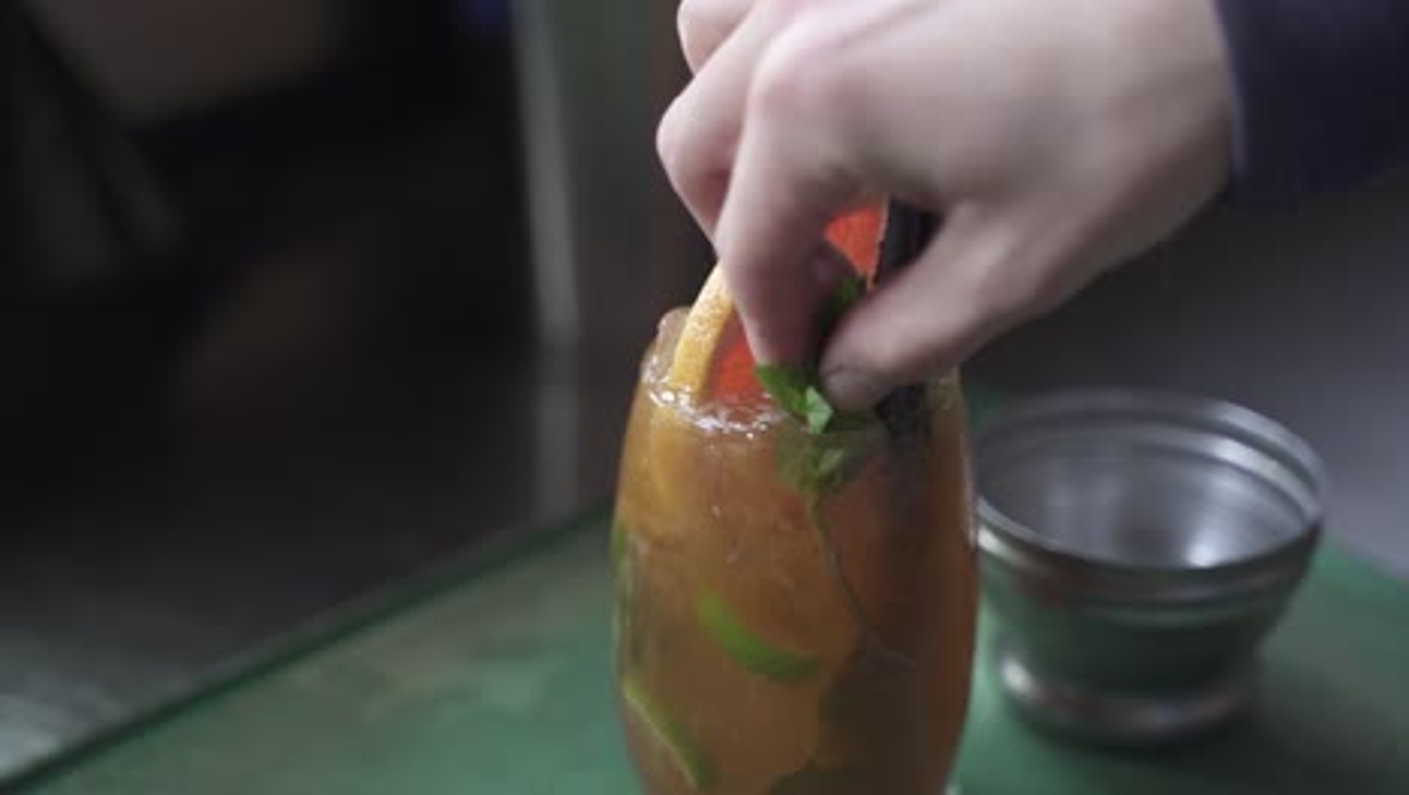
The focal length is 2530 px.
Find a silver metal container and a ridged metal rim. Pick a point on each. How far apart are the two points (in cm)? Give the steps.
Silver metal container: at (1139, 555), depth ≈ 72.0 cm
Ridged metal rim: at (1154, 414), depth ≈ 72.8 cm
Gap across the image ≈ 4.1 cm
Depth gap = 72.8 − 72.0 = 0.8 cm
Straight-line distance = √(gap across the image² + depth gap²) = √(4.1² + 0.8²) = 4.2 cm
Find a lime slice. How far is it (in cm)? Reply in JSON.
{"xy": [751, 642], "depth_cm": 55.0}
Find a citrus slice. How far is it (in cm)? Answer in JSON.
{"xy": [724, 332], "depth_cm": 53.8}
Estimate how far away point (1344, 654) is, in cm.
70.5
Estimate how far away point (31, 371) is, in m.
0.881
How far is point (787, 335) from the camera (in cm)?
48.7
